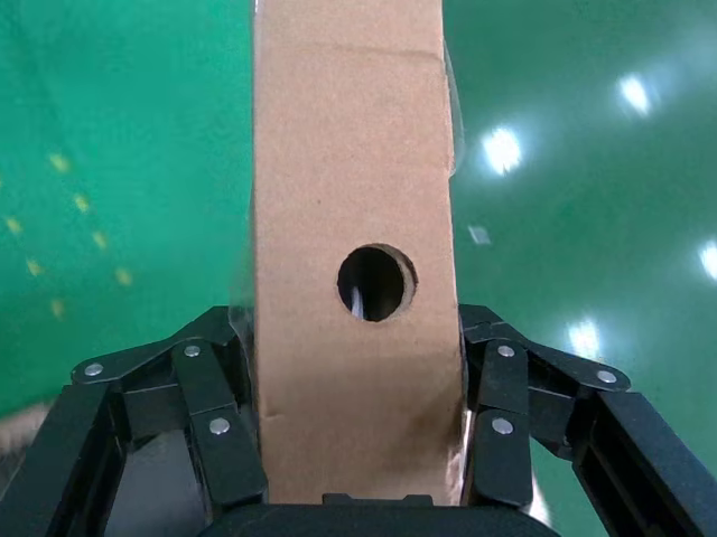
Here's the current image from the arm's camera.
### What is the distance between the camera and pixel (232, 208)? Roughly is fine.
roughly 61 cm

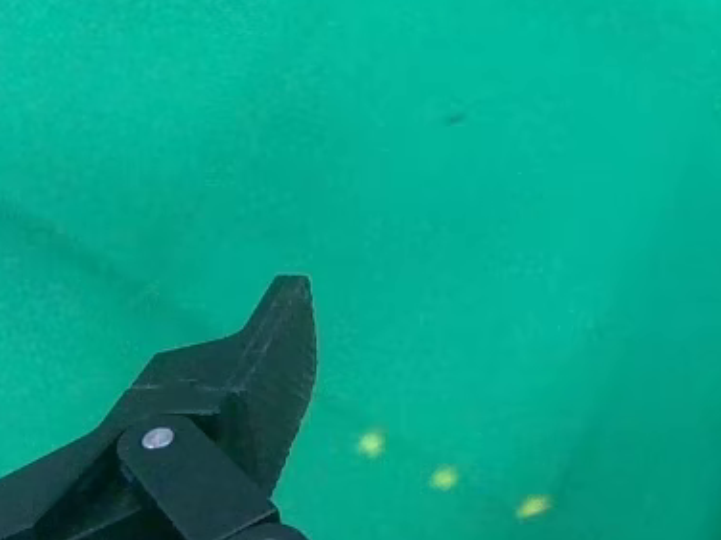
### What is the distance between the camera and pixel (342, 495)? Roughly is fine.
roughly 51 cm

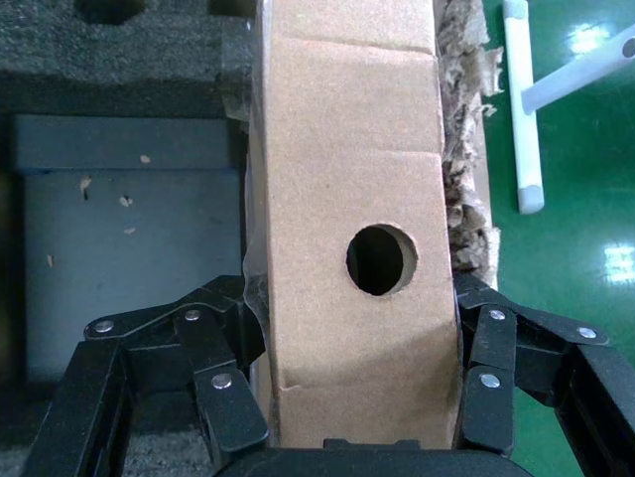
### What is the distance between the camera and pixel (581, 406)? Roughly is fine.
roughly 10 cm

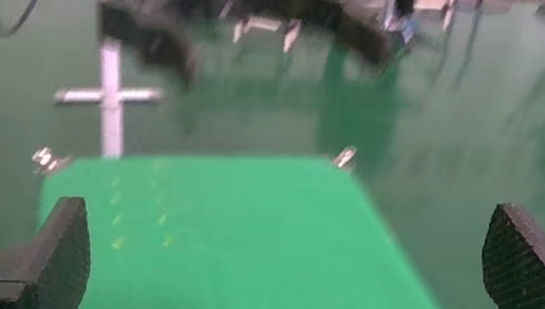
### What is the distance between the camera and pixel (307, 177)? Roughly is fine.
roughly 120 cm

